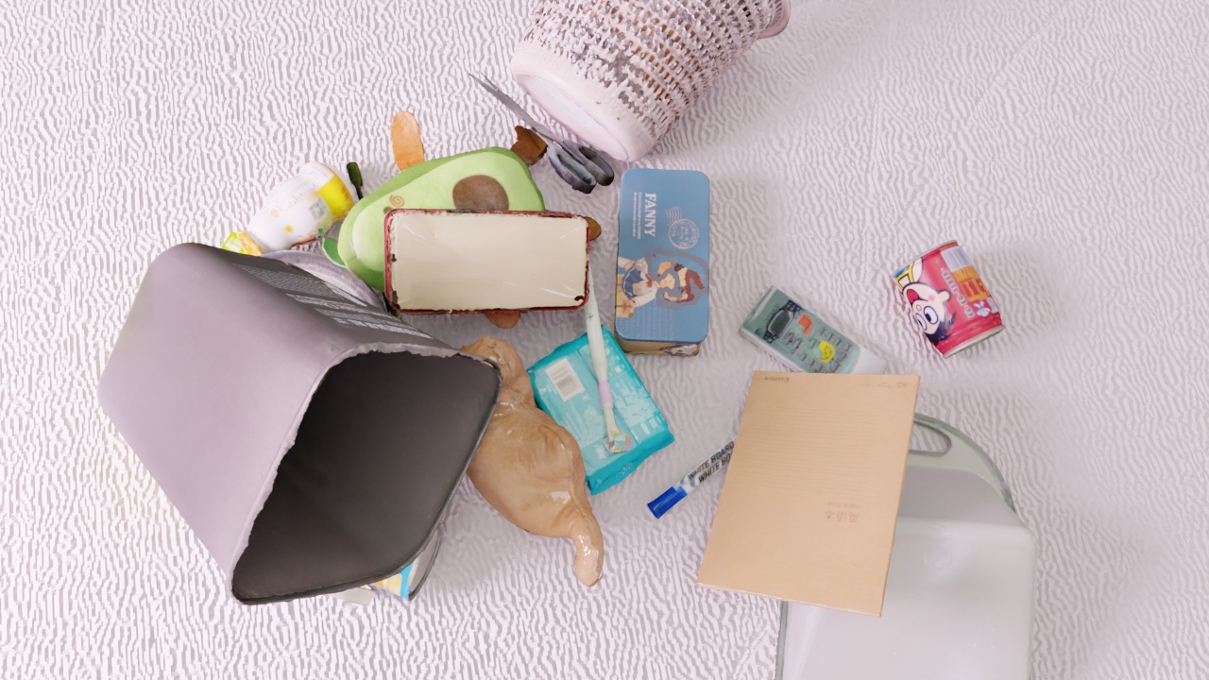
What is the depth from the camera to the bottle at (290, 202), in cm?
80.9
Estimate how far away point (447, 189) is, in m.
0.754
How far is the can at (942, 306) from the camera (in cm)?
80.1
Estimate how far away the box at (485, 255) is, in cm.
72.6
